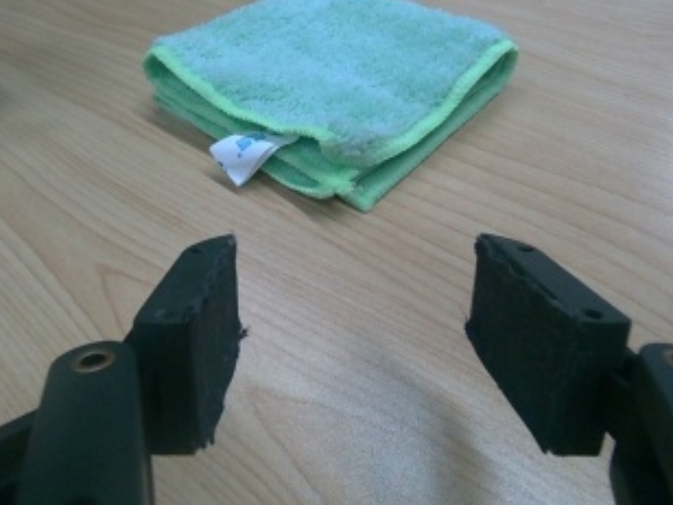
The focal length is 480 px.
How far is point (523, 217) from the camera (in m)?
0.17
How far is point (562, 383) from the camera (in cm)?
6.7
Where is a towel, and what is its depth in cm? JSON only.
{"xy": [335, 68], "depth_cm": 20.9}
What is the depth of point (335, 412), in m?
0.12
